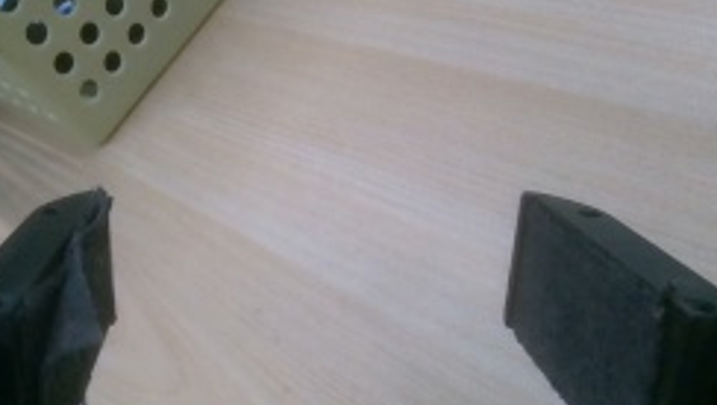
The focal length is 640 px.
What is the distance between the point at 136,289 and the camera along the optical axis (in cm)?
20.1

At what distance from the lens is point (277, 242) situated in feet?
0.64

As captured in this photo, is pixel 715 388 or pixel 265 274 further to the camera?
pixel 265 274

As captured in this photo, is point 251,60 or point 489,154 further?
point 251,60

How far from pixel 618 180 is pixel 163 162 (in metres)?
0.15

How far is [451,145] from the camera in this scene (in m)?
0.19

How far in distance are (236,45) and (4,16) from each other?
0.294ft

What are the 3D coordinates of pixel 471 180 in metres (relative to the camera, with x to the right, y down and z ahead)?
(0.030, -0.006, 0.185)

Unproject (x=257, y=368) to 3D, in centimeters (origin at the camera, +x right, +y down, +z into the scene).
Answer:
(-2.8, 4.5, 17.3)

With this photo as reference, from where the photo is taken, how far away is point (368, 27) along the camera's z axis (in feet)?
0.76

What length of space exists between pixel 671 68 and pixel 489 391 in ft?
0.33

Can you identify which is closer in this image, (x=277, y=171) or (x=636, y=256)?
(x=636, y=256)

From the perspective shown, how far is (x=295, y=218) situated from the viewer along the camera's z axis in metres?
0.20

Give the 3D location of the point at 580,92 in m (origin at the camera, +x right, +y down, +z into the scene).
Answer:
(0.061, -0.031, 0.190)

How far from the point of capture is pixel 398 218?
18.6 centimetres

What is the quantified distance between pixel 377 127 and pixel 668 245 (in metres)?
0.09

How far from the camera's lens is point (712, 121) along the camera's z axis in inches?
6.82

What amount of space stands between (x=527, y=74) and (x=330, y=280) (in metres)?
0.09

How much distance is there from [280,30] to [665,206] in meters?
0.15

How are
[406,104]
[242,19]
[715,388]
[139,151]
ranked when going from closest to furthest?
[715,388]
[406,104]
[139,151]
[242,19]

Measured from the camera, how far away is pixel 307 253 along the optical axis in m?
0.19

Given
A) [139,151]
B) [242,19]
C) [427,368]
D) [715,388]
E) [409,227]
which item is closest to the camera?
[715,388]

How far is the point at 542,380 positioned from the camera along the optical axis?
0.497 feet
